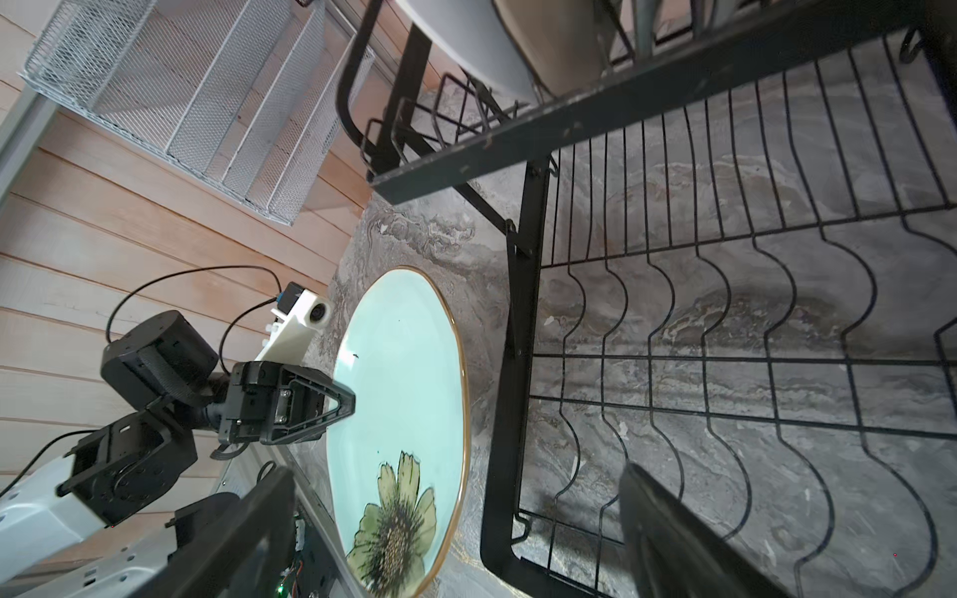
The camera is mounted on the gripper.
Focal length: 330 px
For alignment with the pale green flower plate located at <397, 449>, the direction of travel is left.
The gripper's remaining advance to be level with the pale green flower plate located at <397, 449> is 11 centimetres.
